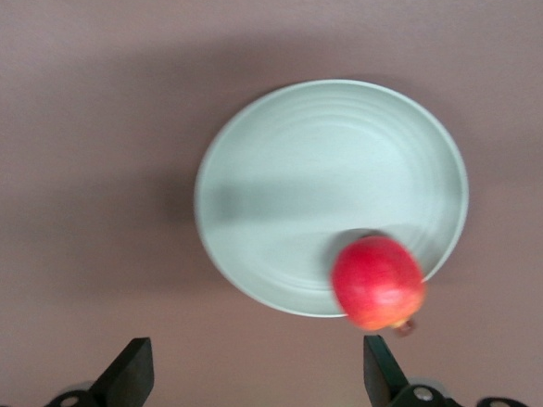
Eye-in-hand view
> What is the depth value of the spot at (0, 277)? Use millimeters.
394 mm
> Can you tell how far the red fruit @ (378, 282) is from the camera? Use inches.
11 in
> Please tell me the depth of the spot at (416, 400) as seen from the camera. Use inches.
4 in
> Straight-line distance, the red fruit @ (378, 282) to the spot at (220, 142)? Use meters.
0.17 m
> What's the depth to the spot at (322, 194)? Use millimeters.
313 mm
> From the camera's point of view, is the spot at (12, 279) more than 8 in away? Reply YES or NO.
YES
